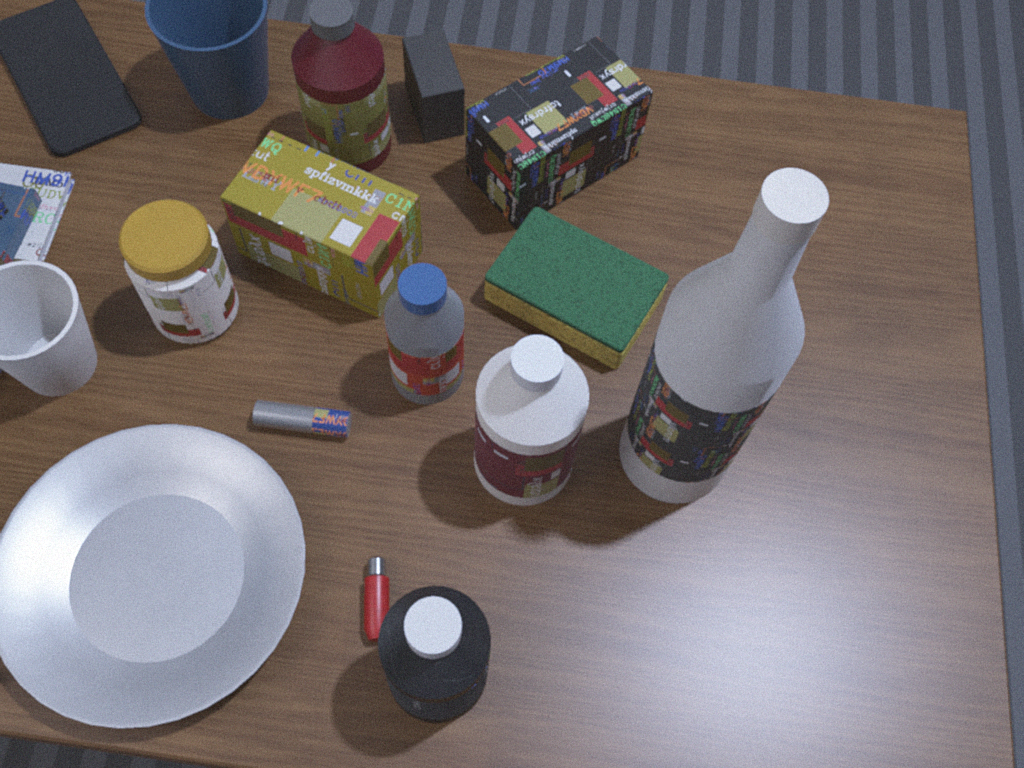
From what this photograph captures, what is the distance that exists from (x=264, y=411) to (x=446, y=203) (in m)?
0.22

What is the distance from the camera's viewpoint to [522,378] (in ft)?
1.95

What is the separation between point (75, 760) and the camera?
1243 millimetres

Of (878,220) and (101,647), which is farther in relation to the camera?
(878,220)

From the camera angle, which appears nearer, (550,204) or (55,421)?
(55,421)

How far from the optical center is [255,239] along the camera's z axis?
2.503ft

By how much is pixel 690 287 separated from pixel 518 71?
1.314 ft

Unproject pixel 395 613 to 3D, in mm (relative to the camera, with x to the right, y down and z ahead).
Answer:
(-65, 127, 586)

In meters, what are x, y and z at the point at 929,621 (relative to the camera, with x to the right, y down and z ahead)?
(0.275, 0.156, 0.696)

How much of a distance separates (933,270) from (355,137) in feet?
1.49

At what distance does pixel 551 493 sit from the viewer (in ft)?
2.34

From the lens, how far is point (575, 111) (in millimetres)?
772

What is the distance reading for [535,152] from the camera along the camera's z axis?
0.75 meters

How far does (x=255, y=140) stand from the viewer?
84.4 cm

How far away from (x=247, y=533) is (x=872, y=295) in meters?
0.49

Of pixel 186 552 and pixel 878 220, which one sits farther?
pixel 878 220

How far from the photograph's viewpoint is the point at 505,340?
77.4cm
